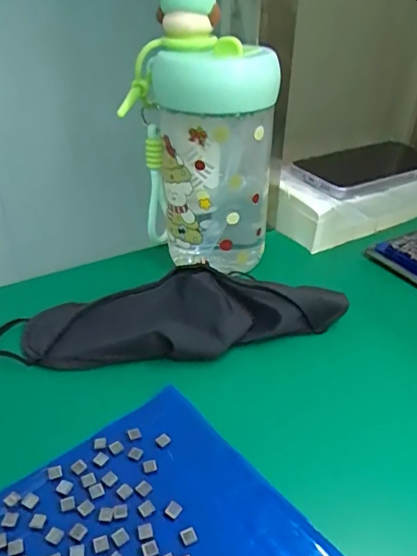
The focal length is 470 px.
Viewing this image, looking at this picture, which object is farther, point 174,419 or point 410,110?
point 410,110

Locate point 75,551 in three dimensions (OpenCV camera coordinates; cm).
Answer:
(-5.7, 11.7, 19.5)

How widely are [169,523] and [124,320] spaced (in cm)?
13.2

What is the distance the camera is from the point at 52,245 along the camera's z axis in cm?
77.9

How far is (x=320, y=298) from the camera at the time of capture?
0.31 metres

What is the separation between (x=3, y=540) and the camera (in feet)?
0.66

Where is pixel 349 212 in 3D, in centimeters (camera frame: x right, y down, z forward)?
(12.3, -5.7, 40.8)

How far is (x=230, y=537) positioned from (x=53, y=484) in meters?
0.09

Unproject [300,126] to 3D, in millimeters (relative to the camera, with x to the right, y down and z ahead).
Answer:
(82, -134, 420)

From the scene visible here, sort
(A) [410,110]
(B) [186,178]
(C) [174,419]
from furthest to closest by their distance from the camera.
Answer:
(A) [410,110] > (B) [186,178] > (C) [174,419]

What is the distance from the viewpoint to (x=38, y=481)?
22.3 centimetres

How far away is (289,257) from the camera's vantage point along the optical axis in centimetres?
42.2

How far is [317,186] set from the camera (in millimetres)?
415

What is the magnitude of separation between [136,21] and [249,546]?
30.6cm

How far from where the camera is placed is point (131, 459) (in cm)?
23.6

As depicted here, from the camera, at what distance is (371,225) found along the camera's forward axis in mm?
438

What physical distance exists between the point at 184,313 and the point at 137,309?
0.104 ft

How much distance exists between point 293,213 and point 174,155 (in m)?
0.14

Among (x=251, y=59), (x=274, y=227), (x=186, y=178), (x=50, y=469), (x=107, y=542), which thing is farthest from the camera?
(x=274, y=227)

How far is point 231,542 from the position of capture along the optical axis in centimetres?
20.0

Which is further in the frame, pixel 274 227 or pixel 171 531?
pixel 274 227

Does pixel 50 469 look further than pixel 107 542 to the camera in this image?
Yes

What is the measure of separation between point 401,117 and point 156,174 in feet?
0.97
